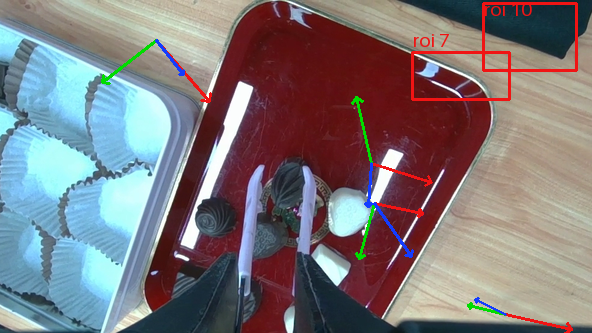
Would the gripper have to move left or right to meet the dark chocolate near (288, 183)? I'd say right.
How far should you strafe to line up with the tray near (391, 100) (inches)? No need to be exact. About 3 inches to the right.
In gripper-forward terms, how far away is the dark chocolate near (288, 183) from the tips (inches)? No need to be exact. Around 4 inches to go.
